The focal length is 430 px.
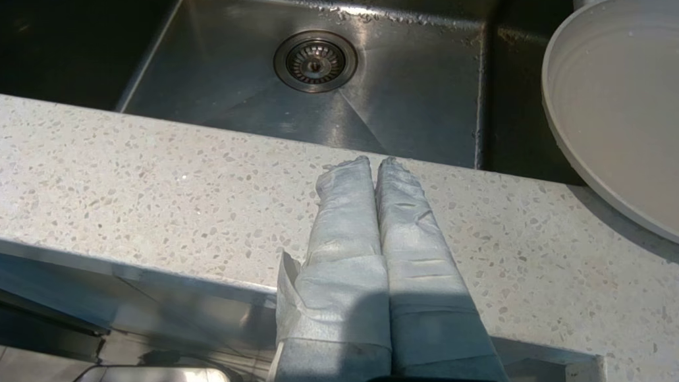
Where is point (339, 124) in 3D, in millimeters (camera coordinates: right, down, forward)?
(-1, -84, 544)

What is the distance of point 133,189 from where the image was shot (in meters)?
0.255

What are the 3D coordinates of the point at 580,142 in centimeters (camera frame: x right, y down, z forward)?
(14.2, -2.8, 25.2)

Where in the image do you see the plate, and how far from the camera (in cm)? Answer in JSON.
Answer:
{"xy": [651, 130], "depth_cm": 26.4}

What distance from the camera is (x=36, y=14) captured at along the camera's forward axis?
0.411 m

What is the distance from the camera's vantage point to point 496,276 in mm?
226

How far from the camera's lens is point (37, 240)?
23.9 cm

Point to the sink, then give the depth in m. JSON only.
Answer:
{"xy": [236, 97], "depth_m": 0.568}

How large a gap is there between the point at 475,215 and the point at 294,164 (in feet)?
0.367

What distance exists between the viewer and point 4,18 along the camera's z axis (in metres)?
0.379

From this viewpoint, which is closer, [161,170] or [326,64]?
[161,170]

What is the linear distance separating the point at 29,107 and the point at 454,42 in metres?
0.522

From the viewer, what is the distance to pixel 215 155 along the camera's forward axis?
0.267 metres

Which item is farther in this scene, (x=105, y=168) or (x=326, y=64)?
(x=326, y=64)

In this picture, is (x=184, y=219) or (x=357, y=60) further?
(x=357, y=60)

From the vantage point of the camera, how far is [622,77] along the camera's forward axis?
0.284 meters

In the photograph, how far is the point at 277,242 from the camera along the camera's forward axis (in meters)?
0.238

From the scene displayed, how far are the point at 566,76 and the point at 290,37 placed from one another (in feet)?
1.422

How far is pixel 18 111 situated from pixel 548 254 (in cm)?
34.9
